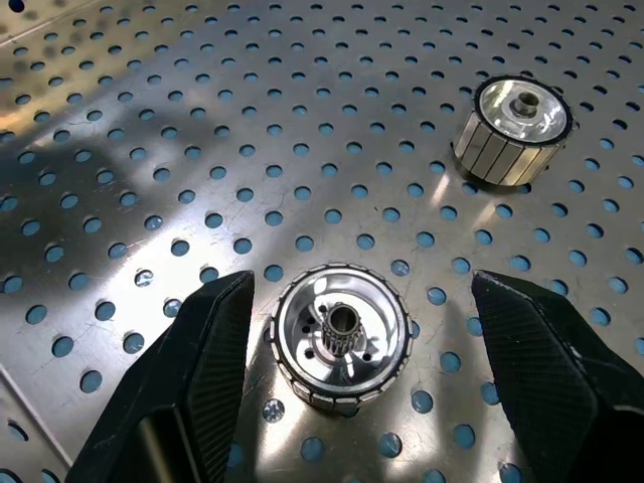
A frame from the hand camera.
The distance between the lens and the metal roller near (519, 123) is 5.4 inches.
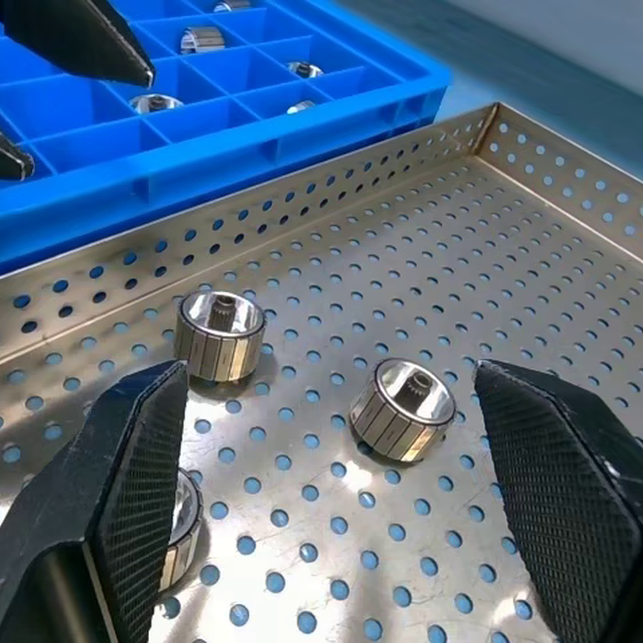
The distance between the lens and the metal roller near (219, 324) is 8.1 inches.
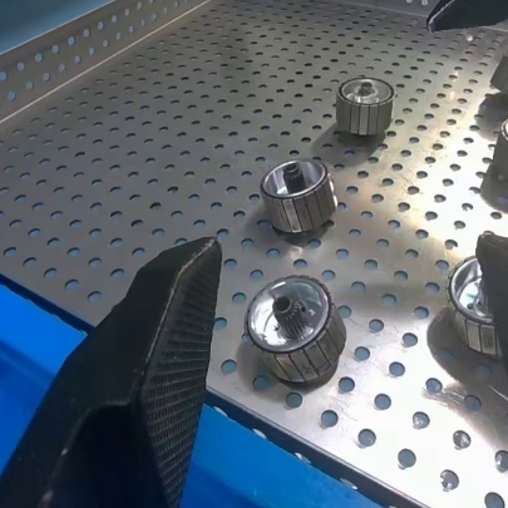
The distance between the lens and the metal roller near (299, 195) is 9.1 inches.
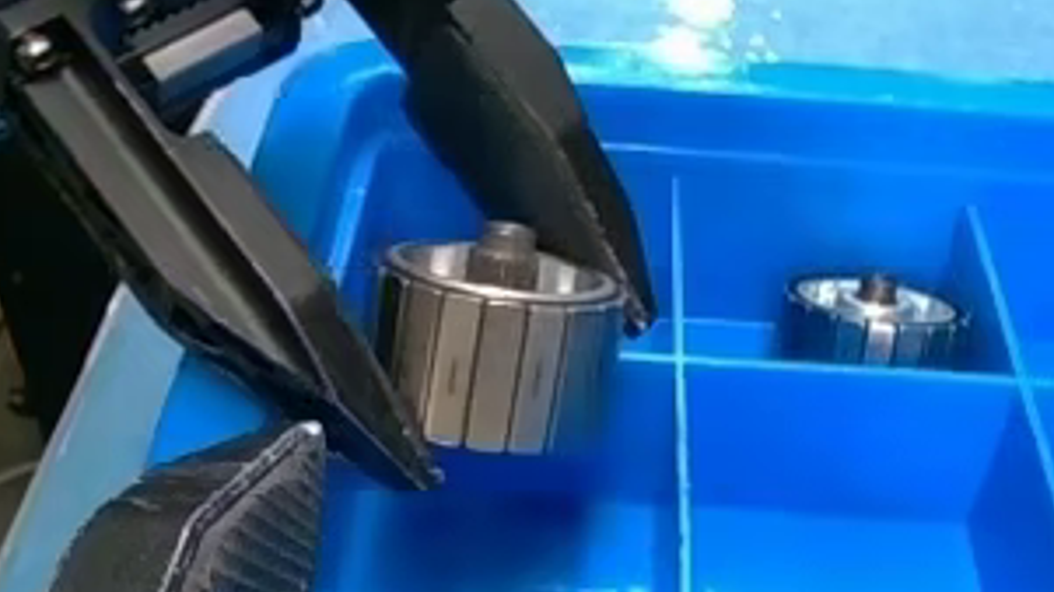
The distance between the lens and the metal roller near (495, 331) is 7.2 inches.
